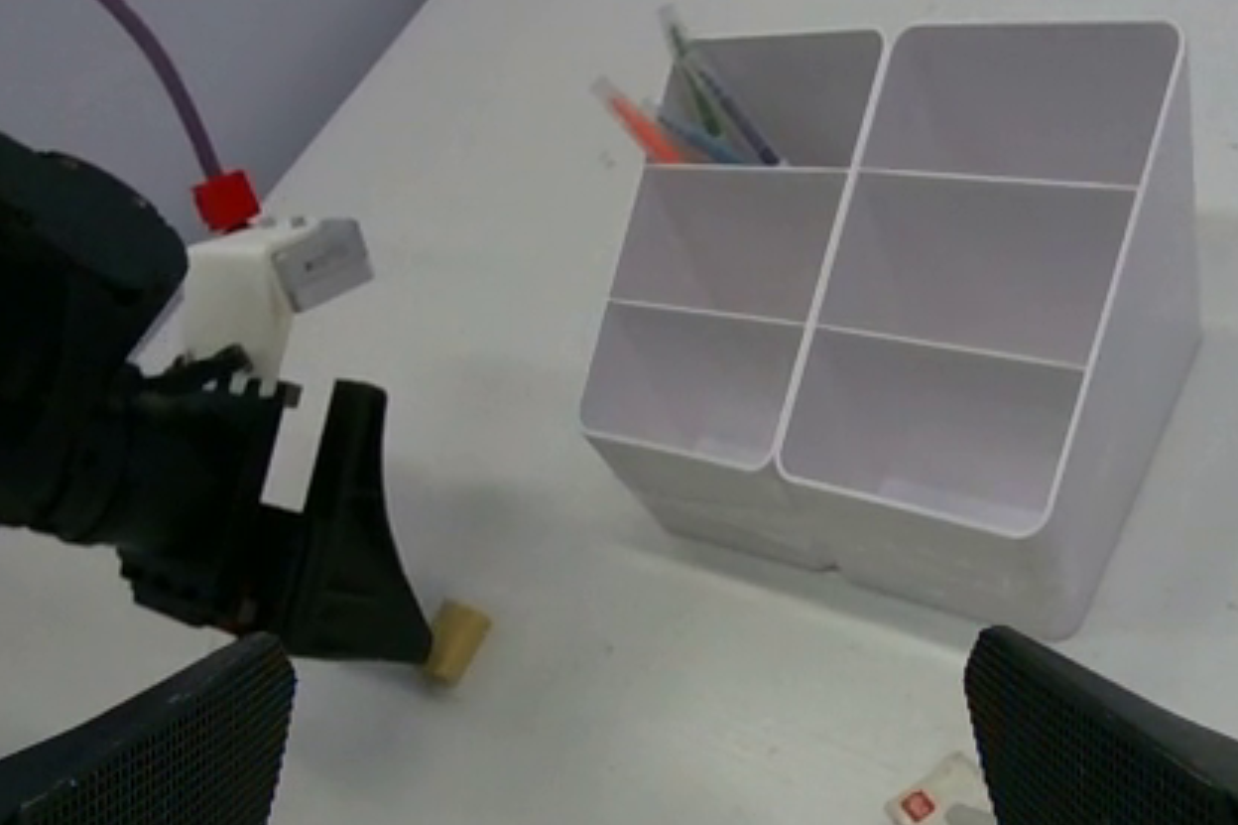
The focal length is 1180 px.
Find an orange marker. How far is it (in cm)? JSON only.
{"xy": [638, 123], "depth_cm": 44.5}
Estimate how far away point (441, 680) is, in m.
0.500
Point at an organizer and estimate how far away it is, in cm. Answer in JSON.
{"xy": [1138, 329], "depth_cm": 35.9}
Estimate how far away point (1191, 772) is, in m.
0.094
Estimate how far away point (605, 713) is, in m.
0.456
